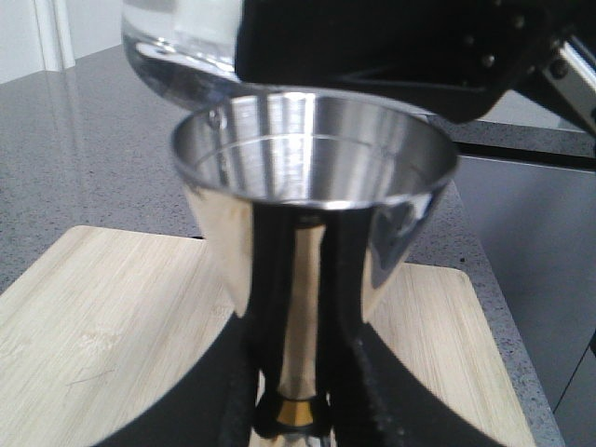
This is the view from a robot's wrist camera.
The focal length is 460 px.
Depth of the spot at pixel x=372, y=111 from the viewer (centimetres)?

~10.3 cm.

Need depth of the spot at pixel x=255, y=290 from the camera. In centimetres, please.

~7.6 cm.

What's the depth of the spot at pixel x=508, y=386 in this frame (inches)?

~9.1 in.

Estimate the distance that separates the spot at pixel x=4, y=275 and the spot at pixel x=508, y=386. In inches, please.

~12.1 in.

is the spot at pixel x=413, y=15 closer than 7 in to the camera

Yes.

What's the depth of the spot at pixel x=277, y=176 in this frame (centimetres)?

~10.9 cm.

